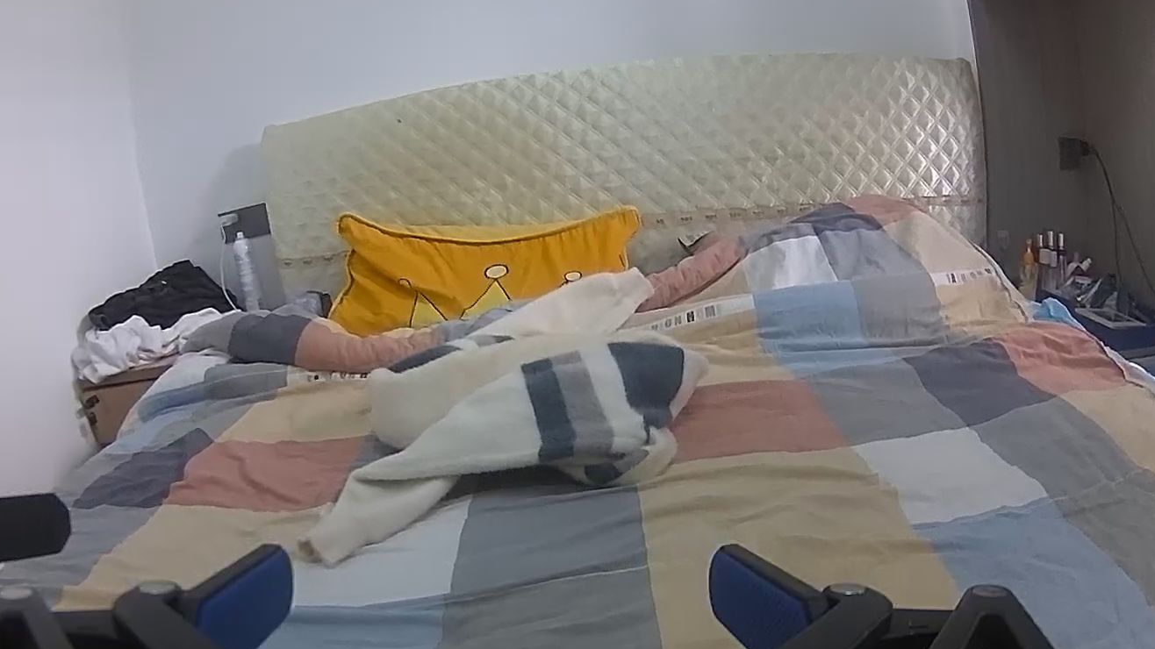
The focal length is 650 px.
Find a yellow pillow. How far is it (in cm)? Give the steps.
Position in the image: (420, 274)
Edges: (348, 274), (626, 268)
Apparent size = √((626 - 348)² + (274 - 268)²) = 278 px
Physical size ≈ 61.2 cm
Distance = focal length × physical size / apparent size = 650 × 61.2 / 278 = 143.1 cm
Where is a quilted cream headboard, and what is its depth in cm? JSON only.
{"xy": [693, 143], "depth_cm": 135.9}
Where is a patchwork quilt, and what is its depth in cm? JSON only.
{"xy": [888, 424], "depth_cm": 64.5}
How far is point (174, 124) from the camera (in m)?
1.65
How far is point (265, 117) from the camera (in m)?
1.61
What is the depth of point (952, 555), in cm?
42.0
